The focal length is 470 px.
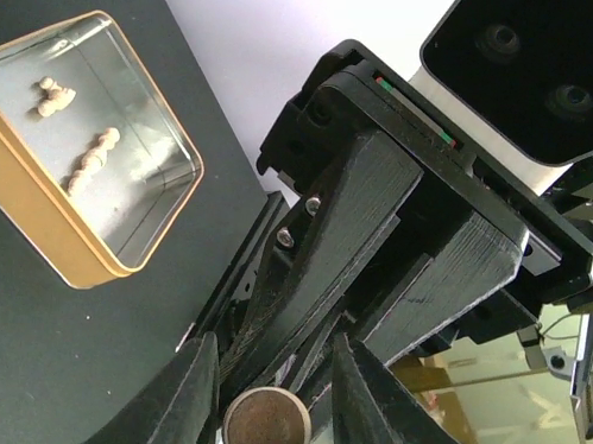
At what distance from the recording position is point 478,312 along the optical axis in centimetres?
15.5

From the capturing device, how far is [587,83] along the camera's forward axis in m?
0.09

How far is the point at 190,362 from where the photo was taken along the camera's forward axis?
7.9cm

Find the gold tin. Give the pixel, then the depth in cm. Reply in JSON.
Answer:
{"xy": [23, 205], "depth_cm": 31.3}

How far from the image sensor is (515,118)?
0.350ft

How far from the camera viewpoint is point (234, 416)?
3.36 inches

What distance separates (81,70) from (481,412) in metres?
3.26

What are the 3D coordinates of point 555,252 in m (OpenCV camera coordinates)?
(0.075, 0.009, 0.139)

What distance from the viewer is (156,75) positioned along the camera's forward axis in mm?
558

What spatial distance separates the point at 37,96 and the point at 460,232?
0.38 meters

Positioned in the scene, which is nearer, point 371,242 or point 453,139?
point 371,242

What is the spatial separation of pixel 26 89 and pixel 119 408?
0.885 ft

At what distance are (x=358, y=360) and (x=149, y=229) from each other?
36.3 cm

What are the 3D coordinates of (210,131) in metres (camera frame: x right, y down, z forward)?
(-0.120, -0.127, 0.643)

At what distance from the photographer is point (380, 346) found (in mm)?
108

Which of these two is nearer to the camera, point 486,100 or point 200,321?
point 486,100

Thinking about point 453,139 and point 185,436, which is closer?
point 185,436

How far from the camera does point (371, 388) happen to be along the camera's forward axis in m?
0.07
